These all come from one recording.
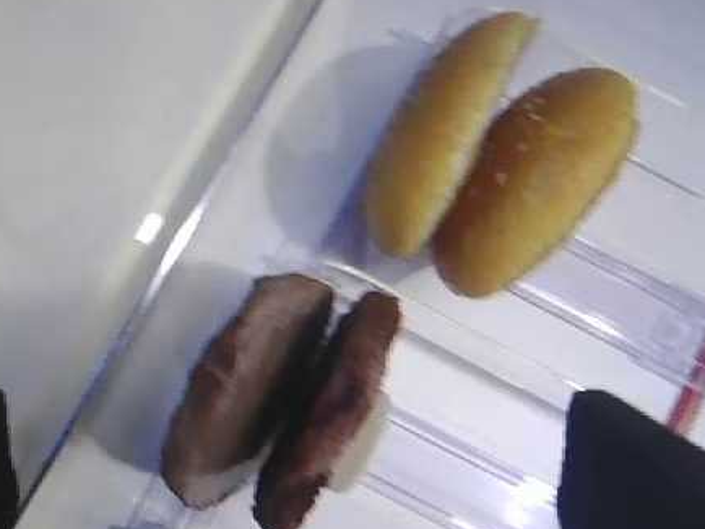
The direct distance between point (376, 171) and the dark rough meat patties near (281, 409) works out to 9 cm.
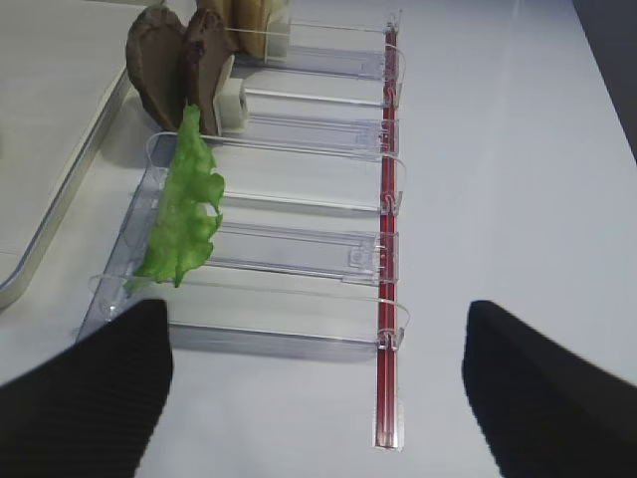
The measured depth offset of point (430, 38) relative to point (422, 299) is 17 cm.
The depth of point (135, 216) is 35 cm.
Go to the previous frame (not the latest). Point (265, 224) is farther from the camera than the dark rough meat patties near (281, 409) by 6 cm.
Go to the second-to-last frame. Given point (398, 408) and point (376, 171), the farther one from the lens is point (398, 408).
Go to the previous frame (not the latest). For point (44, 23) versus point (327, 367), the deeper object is point (44, 23).
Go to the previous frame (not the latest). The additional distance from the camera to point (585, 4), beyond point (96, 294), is 5 cm.
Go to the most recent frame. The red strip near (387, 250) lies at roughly 34 cm from the camera.
